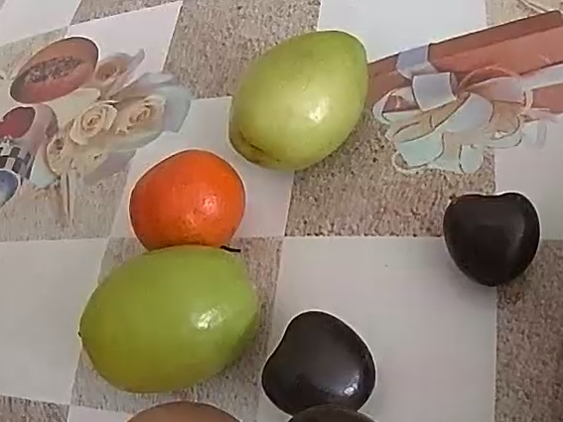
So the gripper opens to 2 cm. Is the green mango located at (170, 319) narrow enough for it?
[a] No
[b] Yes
[a]
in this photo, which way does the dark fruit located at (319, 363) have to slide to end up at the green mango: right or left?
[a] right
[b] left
[b]
